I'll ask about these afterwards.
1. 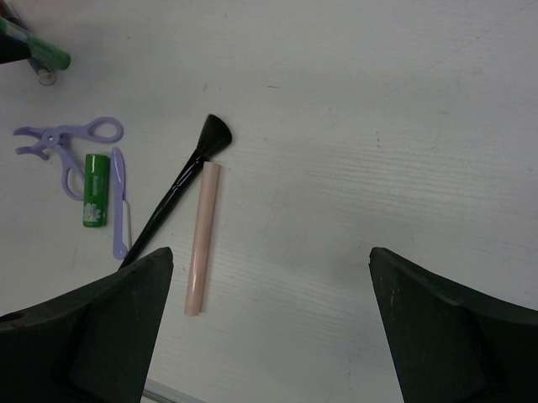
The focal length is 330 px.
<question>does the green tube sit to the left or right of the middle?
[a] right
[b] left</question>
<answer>[b] left</answer>
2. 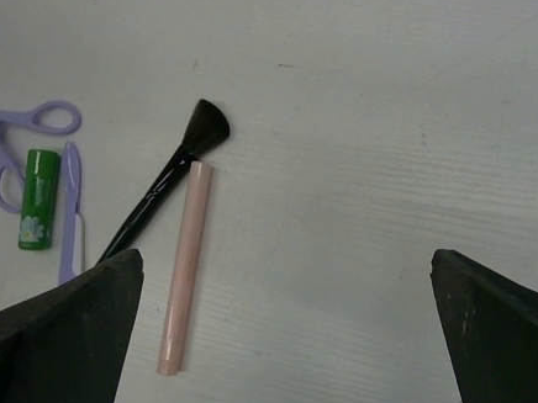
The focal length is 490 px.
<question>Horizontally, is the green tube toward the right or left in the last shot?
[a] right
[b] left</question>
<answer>[b] left</answer>
